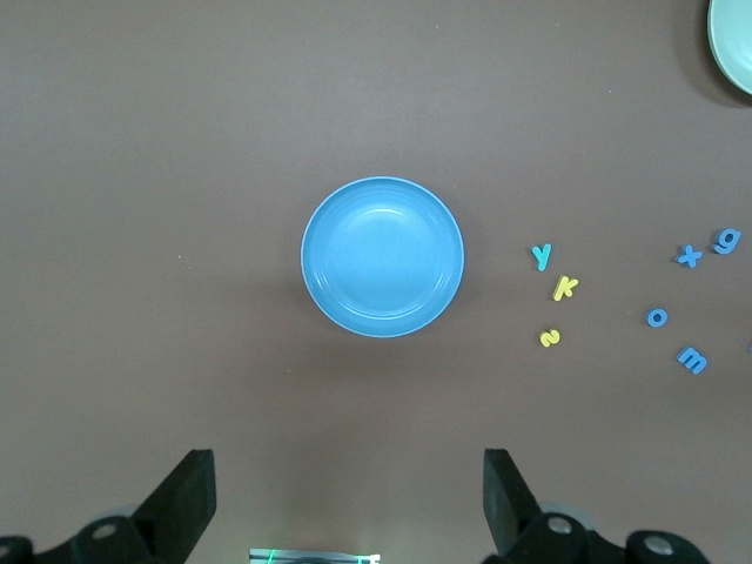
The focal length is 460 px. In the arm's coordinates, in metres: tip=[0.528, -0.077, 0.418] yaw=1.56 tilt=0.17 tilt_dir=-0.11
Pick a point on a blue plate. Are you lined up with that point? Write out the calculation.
Blue plate: pixel (382, 253)
Spot straight below the gripper: (376, 252)
Gap right in the picture ≈ 0.008 m
Gap up in the picture ≈ -0.001 m
Picture right, in the arm's axes = (cos(yaw), sin(yaw)) = (cos(1.56), sin(1.56)) = (0.011, 1.000)
Picture up, in the arm's axes = (-sin(yaw), cos(yaw)) = (-1.000, 0.011)
Move = gap right × picture right + gap up × picture up = 0.008 × (0.011, 1.000) + (-0.001) × (-1.000, 0.011) = (0.001, 0.008) m
New position = tip + move = (0.528, -0.077) + (0.001, 0.008) = (0.529, -0.069) m
Length of the move = √(0.001² + 0.008²) = 0.008 m
Lined up (within 0.02 m)? 0.008 < 0.02, so yes
